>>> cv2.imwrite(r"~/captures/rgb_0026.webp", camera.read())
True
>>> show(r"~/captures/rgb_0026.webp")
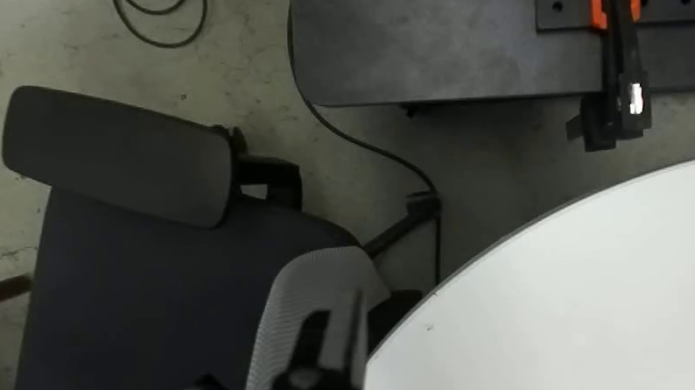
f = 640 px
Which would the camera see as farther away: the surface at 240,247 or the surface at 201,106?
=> It's the surface at 201,106.
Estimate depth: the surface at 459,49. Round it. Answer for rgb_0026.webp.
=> About 43 centimetres.
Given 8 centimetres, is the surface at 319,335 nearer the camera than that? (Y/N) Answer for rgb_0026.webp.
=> N.
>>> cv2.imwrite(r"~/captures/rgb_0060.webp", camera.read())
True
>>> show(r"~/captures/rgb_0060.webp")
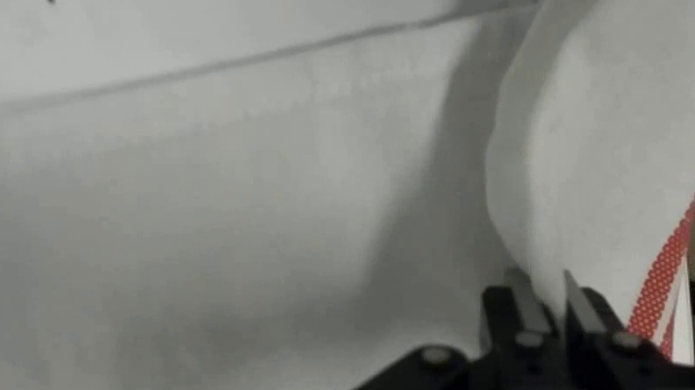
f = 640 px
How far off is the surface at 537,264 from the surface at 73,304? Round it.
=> Looks like 11 centimetres.
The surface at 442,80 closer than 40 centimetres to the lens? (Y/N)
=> Y.
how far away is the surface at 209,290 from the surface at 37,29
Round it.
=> They're about 7 centimetres apart.
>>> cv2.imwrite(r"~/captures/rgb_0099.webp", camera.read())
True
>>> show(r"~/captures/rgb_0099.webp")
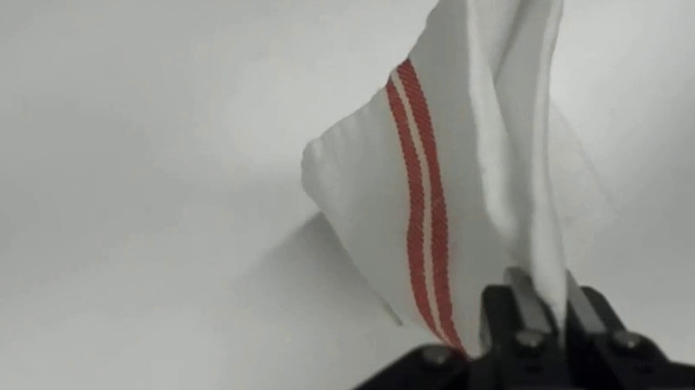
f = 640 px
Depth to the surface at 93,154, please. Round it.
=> About 53 centimetres.
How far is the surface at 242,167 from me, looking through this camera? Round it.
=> The surface at 242,167 sits about 51 centimetres away.
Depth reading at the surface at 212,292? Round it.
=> Roughly 50 centimetres.
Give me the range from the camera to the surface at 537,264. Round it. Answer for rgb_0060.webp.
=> I'd say 16 centimetres.
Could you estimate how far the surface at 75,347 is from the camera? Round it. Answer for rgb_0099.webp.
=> Around 51 centimetres.
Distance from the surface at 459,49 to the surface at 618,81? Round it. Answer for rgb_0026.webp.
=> That's roughly 11 centimetres.
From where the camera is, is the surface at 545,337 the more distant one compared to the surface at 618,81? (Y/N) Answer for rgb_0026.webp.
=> Y.
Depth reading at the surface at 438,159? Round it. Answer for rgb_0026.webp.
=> I'd say 129 centimetres.
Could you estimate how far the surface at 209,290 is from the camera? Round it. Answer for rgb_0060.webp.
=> About 16 centimetres.
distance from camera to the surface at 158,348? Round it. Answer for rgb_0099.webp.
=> 50 centimetres or so.
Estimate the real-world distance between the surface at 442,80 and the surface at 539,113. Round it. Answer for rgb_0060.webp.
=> 3 centimetres or so.
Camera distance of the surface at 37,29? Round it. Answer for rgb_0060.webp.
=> It's 15 centimetres away.
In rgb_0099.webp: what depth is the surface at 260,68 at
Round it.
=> Approximately 52 centimetres.
